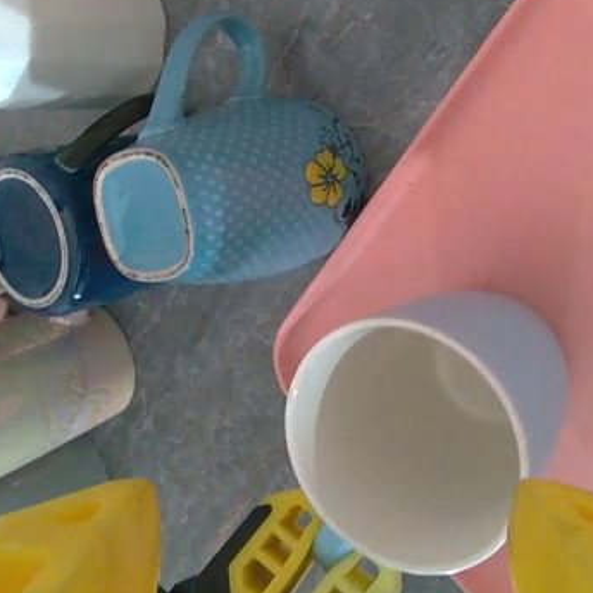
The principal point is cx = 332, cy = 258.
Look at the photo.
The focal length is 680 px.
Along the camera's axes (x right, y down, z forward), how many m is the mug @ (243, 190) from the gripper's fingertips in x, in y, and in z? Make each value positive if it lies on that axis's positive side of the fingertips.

(-0.034, -0.061, 0.162)

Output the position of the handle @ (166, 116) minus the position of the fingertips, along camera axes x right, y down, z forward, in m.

(-0.065, -0.090, 0.168)

